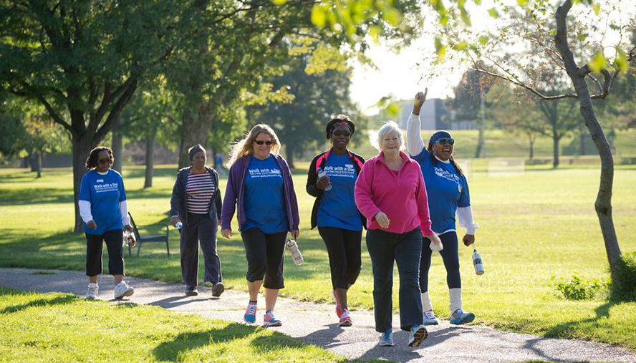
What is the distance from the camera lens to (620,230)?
45250 mm

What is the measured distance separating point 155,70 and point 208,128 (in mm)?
13225

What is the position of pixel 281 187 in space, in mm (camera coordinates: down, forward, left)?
(63, 16031, 353)

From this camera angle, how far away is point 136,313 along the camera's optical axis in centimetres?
1677

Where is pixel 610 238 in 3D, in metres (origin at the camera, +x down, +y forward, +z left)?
(0.66, 19.22, -3.43)

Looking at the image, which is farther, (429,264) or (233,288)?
(233,288)

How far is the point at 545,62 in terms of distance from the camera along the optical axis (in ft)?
73.3

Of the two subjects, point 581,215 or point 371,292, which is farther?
point 581,215

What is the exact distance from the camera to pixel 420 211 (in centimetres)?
1374

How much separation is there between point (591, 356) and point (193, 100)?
30.6m

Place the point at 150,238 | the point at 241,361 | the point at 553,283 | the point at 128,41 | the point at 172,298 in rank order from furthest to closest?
the point at 128,41
the point at 150,238
the point at 553,283
the point at 172,298
the point at 241,361

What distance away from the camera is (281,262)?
1633 centimetres

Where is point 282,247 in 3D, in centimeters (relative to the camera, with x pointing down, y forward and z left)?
(65, 1614, 35)

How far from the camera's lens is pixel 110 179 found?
64.2 ft

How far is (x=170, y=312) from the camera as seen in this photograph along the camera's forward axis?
17.2 m

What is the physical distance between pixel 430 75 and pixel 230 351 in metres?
10.0

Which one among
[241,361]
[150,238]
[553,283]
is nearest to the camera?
[241,361]

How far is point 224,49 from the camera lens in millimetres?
44500

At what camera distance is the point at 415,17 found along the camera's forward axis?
25.7 metres

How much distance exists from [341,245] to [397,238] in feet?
7.98

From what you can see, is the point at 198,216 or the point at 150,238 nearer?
the point at 198,216

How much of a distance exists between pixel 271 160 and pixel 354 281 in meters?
1.48

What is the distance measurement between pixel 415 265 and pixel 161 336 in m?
2.43
